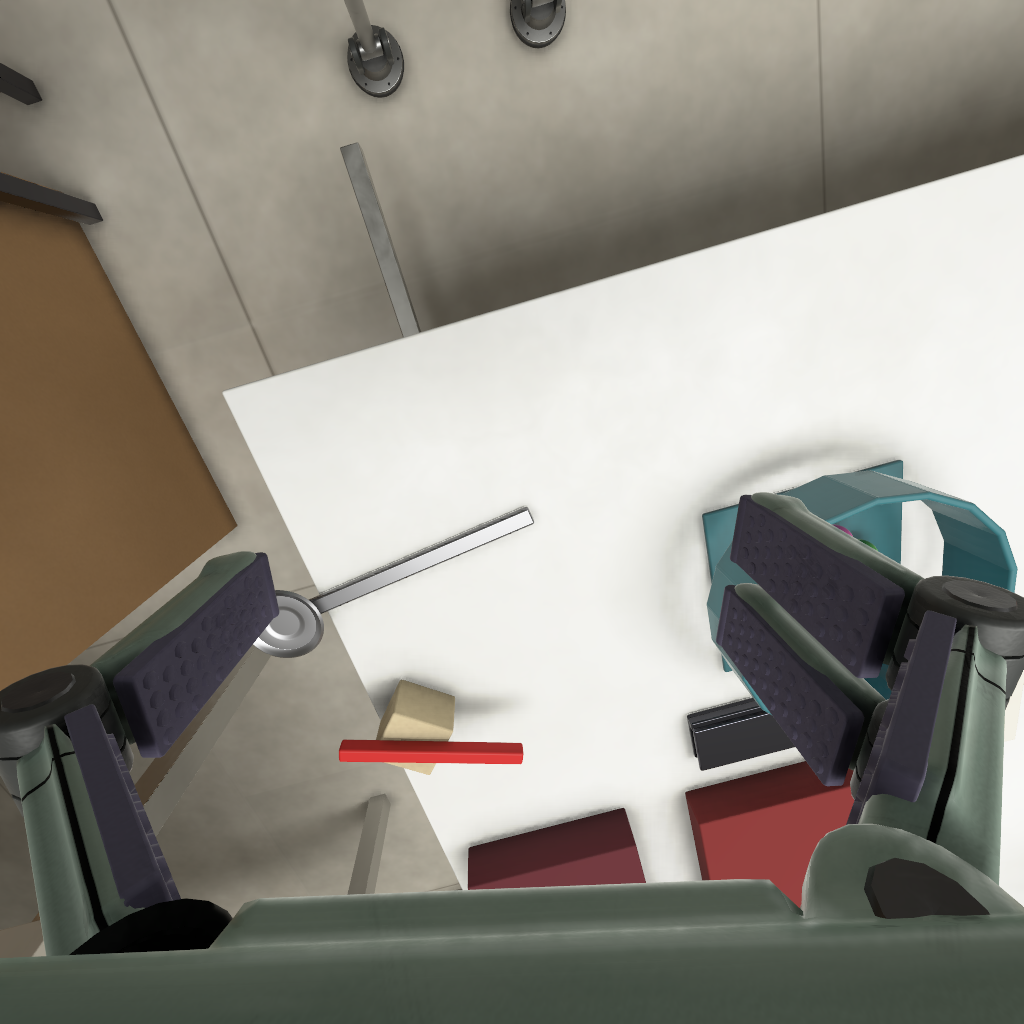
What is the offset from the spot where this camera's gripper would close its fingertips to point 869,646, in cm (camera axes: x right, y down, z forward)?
(6.3, 0.6, -4.7)

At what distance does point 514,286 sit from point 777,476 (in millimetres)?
805

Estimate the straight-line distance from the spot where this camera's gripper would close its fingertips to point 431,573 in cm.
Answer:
25.2

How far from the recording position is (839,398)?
0.345 meters

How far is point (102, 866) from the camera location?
5.2cm

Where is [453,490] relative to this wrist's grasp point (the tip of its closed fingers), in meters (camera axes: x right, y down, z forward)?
(-0.040, -0.033, 0.221)

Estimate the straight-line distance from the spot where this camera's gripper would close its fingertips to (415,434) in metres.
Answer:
0.226

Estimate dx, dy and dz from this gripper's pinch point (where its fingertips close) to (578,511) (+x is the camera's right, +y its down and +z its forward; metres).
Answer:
(0.052, -0.018, 0.233)

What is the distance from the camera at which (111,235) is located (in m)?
0.930

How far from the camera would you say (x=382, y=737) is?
375 millimetres

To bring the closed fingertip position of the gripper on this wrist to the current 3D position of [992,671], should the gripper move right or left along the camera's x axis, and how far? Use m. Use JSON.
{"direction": "right", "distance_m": 0.068}

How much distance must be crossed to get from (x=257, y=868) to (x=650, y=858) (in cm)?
162.5

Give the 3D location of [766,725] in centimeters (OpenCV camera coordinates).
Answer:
(22.5, 18.9, 42.8)

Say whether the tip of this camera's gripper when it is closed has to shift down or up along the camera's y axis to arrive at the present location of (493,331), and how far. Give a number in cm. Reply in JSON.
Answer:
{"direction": "up", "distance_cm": 13.4}

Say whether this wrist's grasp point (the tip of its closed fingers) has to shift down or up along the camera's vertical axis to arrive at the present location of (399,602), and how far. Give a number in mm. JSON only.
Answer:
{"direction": "down", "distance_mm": 54}

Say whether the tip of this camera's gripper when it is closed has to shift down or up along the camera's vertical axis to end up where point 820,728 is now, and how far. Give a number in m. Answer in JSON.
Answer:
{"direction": "down", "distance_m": 0.025}

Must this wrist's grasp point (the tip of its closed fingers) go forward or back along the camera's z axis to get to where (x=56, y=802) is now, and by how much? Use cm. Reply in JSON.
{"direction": "back", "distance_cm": 6.7}

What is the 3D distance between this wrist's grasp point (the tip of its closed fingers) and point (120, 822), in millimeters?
87

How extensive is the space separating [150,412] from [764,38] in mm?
1363

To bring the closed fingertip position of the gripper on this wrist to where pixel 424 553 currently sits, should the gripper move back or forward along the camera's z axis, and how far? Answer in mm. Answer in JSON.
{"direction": "forward", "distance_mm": 231}
